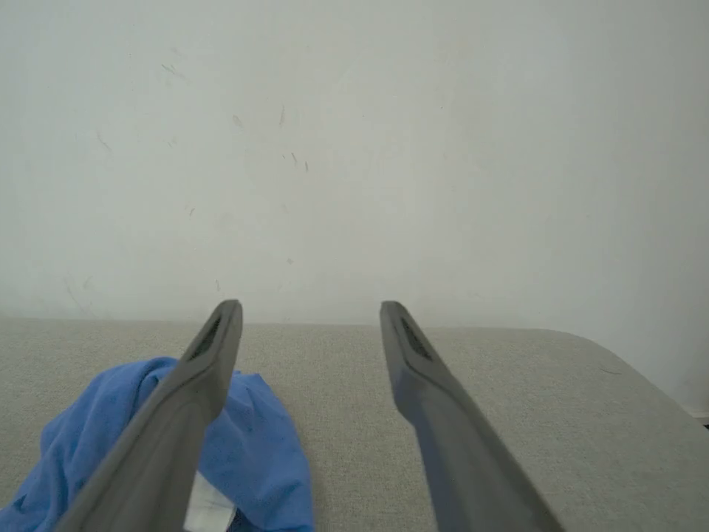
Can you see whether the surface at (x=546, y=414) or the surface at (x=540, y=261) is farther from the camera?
The surface at (x=540, y=261)
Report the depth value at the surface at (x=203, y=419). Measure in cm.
About 7.7 cm
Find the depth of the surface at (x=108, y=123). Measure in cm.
About 47.7 cm
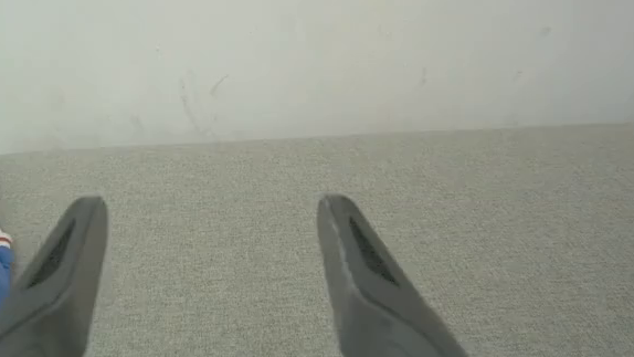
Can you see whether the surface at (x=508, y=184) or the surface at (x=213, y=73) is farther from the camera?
The surface at (x=213, y=73)
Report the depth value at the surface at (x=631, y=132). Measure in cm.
About 50.1 cm
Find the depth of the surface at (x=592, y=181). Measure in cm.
About 41.8 cm
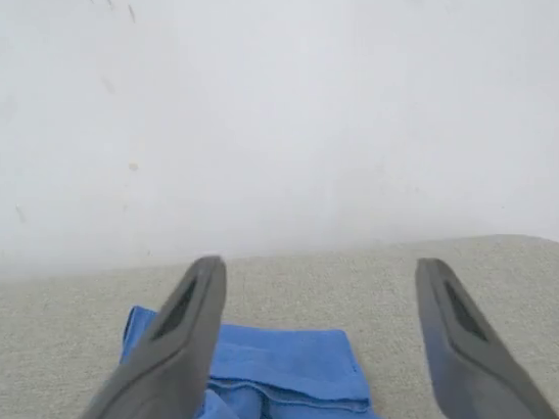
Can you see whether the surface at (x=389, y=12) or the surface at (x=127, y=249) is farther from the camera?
The surface at (x=127, y=249)
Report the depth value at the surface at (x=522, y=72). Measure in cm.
About 50.9 cm
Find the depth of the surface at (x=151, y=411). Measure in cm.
About 7.7 cm
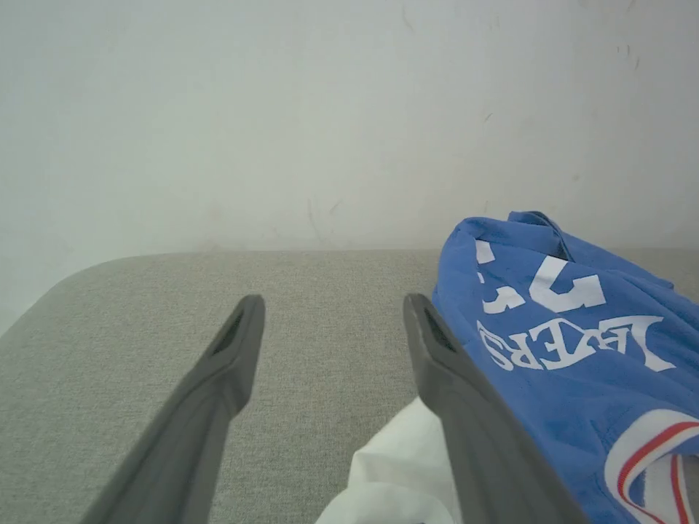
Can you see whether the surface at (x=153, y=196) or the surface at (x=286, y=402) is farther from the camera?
The surface at (x=153, y=196)
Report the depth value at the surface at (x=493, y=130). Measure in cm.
About 47.3 cm
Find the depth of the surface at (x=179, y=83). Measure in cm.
About 42.6 cm
